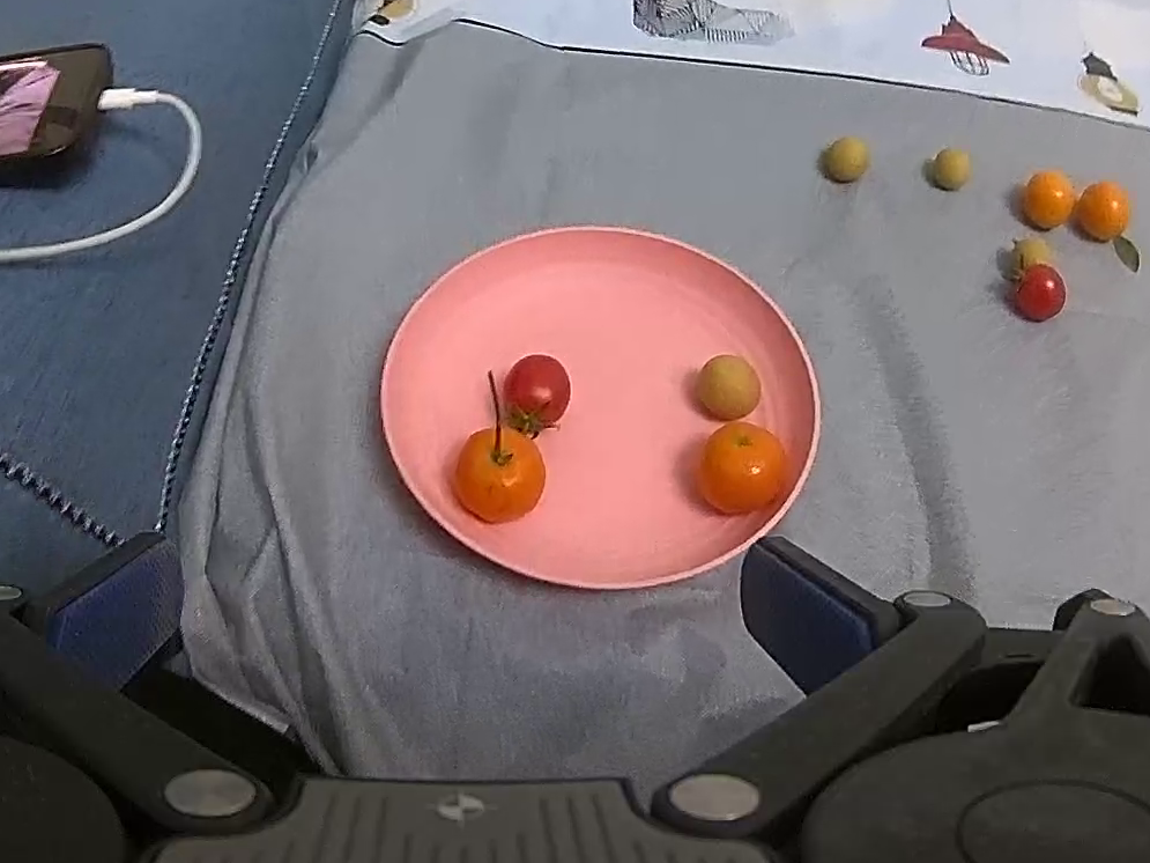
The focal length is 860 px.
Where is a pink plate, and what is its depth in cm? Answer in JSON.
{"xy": [607, 302], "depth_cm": 43.7}
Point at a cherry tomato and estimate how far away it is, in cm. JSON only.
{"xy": [535, 385], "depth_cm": 38.5}
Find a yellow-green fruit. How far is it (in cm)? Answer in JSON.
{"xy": [727, 385], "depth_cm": 38.7}
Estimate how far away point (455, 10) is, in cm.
63.4
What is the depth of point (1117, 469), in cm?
35.1
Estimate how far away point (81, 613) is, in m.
0.104
